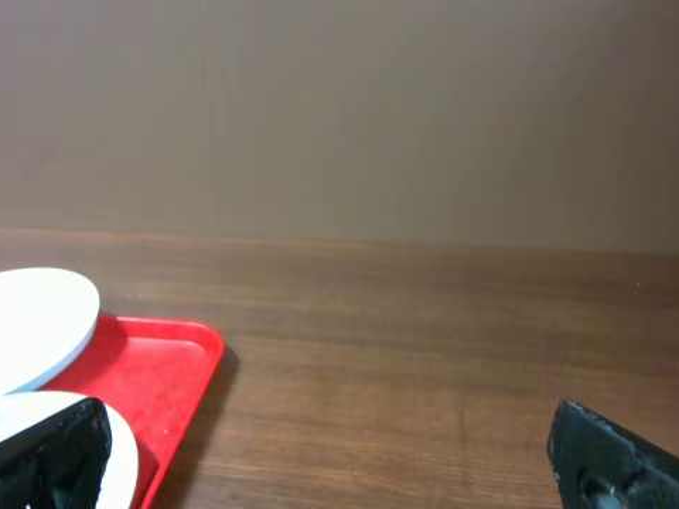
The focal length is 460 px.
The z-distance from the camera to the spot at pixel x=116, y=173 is 61.2 centimetres.
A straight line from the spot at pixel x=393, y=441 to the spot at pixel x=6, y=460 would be 28.8 centimetres long.
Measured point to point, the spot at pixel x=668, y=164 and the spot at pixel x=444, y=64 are 29.3 centimetres apart.
